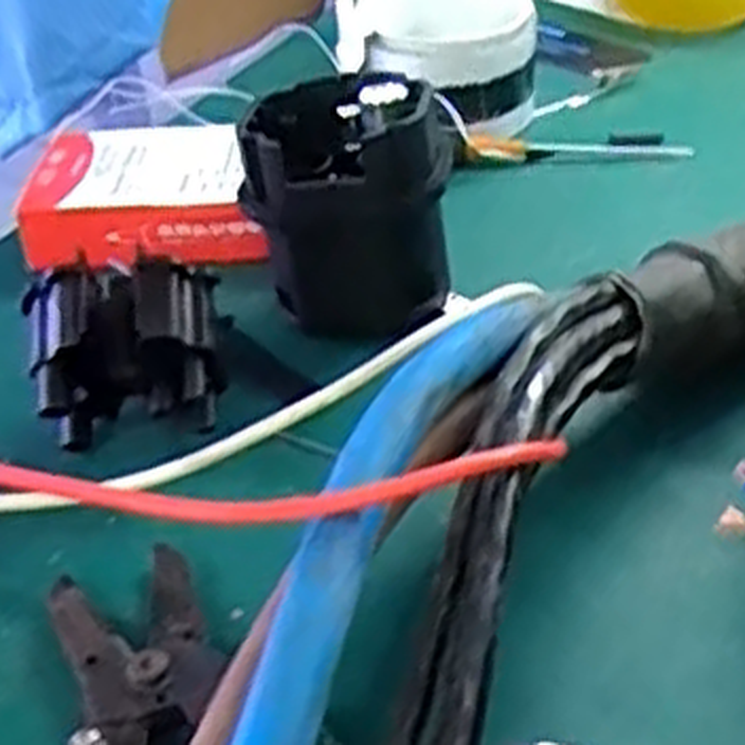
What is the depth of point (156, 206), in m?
0.509
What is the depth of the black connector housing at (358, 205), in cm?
46.2
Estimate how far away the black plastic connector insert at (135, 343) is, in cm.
40.2
